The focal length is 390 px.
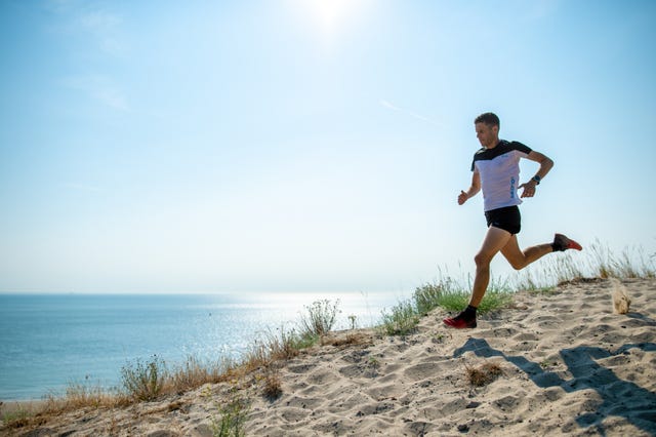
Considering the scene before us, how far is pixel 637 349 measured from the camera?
356 centimetres

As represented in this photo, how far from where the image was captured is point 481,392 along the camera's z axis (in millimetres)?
3406

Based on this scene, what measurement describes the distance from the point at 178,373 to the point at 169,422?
1.63 m

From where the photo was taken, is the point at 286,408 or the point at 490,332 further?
the point at 490,332

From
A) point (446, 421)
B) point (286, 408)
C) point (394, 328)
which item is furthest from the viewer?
point (394, 328)

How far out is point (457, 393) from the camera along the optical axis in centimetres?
349

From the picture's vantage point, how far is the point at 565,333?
4.32 m

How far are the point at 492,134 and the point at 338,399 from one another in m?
3.45

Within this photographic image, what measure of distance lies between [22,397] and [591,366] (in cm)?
1860

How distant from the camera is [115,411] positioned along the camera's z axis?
16.4ft

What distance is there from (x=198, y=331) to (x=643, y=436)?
187 feet

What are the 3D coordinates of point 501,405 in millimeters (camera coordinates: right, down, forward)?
(1410, 1518, 3137)

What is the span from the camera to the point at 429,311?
21.7ft

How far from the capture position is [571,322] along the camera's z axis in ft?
15.3

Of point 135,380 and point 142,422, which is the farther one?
point 135,380

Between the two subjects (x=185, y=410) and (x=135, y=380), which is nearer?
(x=185, y=410)

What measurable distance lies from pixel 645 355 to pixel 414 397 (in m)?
2.05

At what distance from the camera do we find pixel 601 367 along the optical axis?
11.1 feet

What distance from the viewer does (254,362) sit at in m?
5.41

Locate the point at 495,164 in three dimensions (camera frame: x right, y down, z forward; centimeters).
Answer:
(198, -63, 456)

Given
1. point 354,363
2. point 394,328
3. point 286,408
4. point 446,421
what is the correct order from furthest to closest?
point 394,328
point 354,363
point 286,408
point 446,421

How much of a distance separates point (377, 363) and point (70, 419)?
4.20 m

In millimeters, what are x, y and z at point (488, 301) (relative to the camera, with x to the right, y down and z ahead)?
(2351, 1209, 5664)
